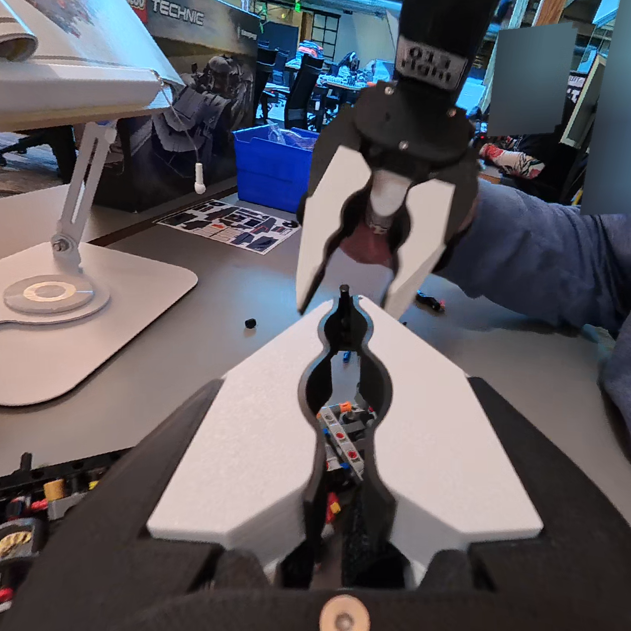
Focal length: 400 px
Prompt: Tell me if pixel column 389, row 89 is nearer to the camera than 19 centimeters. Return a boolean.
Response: false

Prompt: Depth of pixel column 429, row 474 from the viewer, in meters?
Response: roughly 0.069 meters

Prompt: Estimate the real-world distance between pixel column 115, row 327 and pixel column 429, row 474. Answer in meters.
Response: roughly 0.332 meters

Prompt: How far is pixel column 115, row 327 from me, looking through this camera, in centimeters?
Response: roughly 34.6 centimeters

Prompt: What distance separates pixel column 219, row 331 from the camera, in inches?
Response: roughly 14.6 inches

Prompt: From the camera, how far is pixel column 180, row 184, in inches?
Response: roughly 26.0 inches

